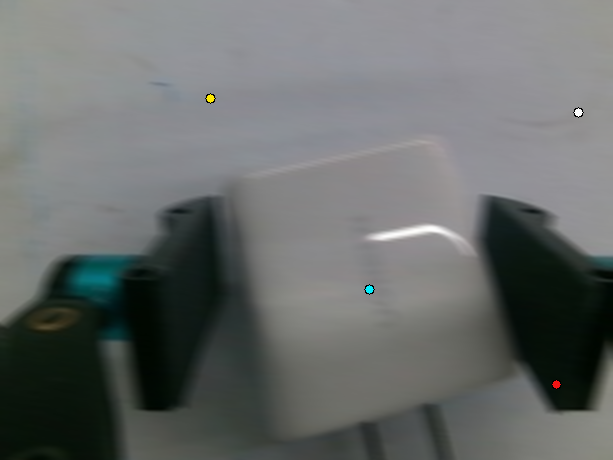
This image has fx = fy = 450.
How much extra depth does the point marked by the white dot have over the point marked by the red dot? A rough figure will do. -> The point marked by the white dot is more remote from the camera than the point marked by the red dot by 54 millimeters.
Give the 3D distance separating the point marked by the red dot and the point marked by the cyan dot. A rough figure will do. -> Going straight from the point marked by the red dot to the point marked by the cyan dot covers 32 millimeters.
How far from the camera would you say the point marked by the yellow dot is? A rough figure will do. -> Along the camera's viewing axis, the point marked by the yellow dot is 118 millimeters out.
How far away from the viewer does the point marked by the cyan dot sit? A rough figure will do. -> The distance from the camera to the point marked by the cyan dot is 80 millimeters.
